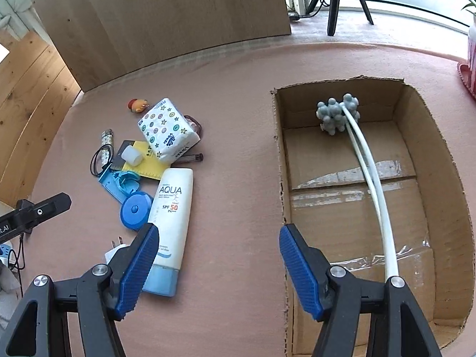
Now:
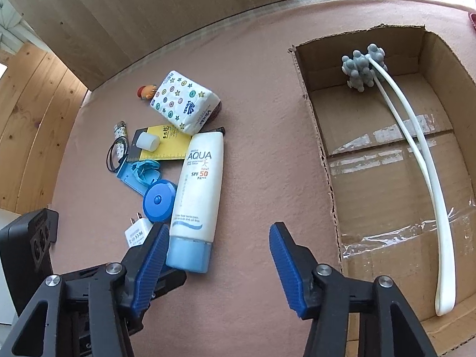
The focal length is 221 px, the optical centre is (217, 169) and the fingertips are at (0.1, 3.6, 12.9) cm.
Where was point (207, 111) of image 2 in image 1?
[185, 147]
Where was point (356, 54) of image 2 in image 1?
[331, 101]
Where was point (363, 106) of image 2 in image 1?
[332, 147]
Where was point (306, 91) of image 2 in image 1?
[278, 132]
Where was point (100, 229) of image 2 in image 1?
[76, 229]
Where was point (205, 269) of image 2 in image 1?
[172, 293]
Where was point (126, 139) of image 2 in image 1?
[111, 148]
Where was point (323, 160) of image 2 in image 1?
[281, 195]
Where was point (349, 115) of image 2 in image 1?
[318, 155]
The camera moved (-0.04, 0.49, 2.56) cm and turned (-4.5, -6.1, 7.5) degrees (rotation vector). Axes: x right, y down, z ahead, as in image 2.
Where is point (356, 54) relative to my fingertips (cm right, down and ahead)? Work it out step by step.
In image 1: (331, 101)
Lens distortion: too large to triangulate
Depth ≈ 14.7 cm
Right of the camera ≈ 12.2 cm
Down from the camera ≈ -10.2 cm
From the fingertips = (right, down, depth) − fingertips = (12.2, -10.2, 14.7) − (0.1, 3.6, 12.9) = (12.1, -13.8, 1.8) cm
Would closing now pinch that exact spot? no
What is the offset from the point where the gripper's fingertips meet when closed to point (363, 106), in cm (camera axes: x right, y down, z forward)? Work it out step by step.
In image 1: (332, 147)
Lens distortion: too large to triangulate
Depth ≈ 17.7 cm
Right of the camera ≈ 14.4 cm
Down from the camera ≈ -6.2 cm
From the fingertips = (right, down, depth) − fingertips = (14.4, -6.2, 17.7) − (0.1, 3.6, 12.9) = (14.3, -9.8, 4.8) cm
Would closing now pinch that exact spot? no
